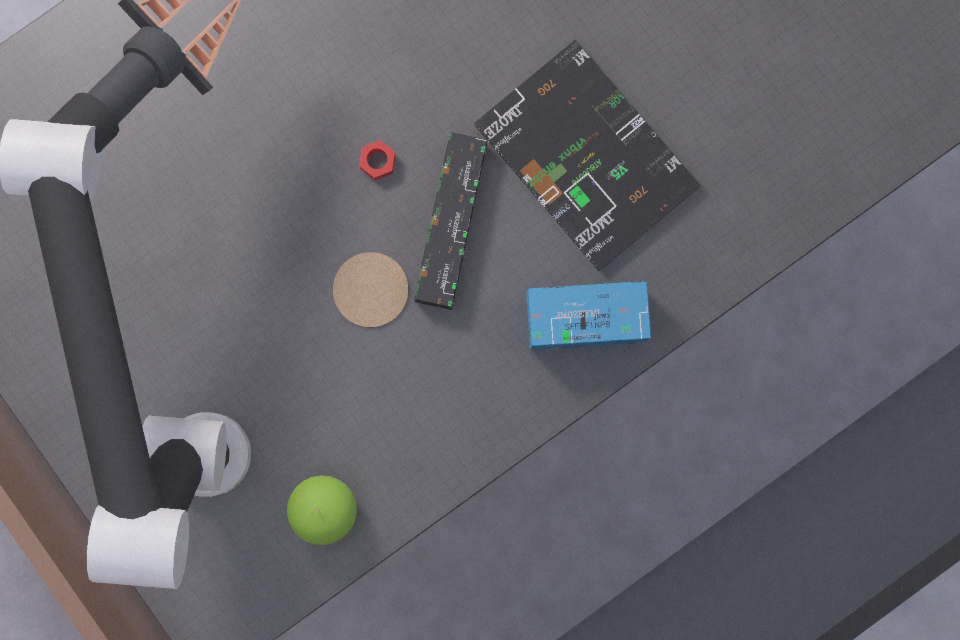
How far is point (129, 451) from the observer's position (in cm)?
150.7

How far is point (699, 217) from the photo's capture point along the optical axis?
6.246ft

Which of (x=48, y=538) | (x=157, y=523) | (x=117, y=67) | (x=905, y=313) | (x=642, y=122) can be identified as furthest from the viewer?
(x=905, y=313)

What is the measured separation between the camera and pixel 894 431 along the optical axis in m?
2.319

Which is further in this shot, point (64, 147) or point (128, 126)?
point (128, 126)

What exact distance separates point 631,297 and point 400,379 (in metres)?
0.284

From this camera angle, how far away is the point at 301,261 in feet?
6.226

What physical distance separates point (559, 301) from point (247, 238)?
1.229ft

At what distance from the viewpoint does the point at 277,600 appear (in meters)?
1.863

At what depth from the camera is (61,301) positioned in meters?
1.532

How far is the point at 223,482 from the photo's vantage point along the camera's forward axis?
1840 mm

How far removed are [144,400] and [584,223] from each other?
547mm

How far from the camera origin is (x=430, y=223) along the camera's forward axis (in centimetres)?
186.7

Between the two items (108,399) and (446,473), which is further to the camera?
(446,473)

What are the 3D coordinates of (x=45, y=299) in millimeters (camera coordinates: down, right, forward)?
(-24, -504, 1893)

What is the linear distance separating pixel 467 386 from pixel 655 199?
0.307m

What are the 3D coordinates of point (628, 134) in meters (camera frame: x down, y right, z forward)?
(-0.215, 0.172, 1.897)
